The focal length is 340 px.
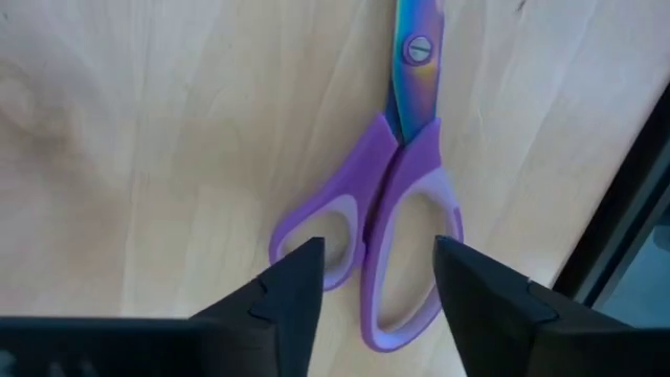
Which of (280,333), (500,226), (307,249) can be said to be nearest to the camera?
(280,333)

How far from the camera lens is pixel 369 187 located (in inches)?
4.87

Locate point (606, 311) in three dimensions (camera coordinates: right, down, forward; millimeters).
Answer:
(130, 57, 161)

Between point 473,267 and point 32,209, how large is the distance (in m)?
0.141

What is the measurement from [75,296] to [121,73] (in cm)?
8.6

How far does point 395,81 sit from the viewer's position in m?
0.110

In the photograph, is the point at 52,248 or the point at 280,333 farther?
the point at 52,248

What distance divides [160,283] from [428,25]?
0.133 meters

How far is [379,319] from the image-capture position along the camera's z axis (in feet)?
0.490

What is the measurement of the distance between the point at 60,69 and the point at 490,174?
0.150 metres

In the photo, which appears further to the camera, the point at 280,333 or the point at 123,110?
the point at 123,110

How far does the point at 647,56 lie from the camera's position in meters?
0.123

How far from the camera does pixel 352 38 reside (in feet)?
0.358

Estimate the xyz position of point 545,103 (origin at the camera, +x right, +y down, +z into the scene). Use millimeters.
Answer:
(77, -33, 125)

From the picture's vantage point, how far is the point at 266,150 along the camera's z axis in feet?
0.387

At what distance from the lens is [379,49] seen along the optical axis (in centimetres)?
11.1

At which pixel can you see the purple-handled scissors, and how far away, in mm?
(403,199), 127 mm

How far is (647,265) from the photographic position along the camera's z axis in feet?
0.505
